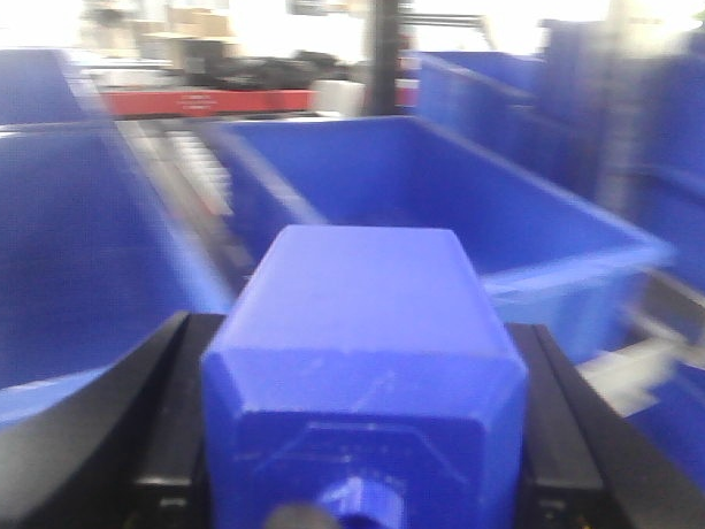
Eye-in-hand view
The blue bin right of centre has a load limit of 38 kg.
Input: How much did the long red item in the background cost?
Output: I can't tell its price from the photo.
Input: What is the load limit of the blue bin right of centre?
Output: 38 kg
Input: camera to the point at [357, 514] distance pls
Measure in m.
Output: 0.070
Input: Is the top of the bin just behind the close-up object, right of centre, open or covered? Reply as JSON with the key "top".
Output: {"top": "open"}
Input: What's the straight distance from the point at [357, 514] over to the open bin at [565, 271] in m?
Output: 0.510
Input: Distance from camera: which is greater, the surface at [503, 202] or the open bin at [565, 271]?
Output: surface at [503, 202]
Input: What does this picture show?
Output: A blue, angular object fills the bottom centre up close, with dark parts on both sides of it and several blurry blue bins behind.
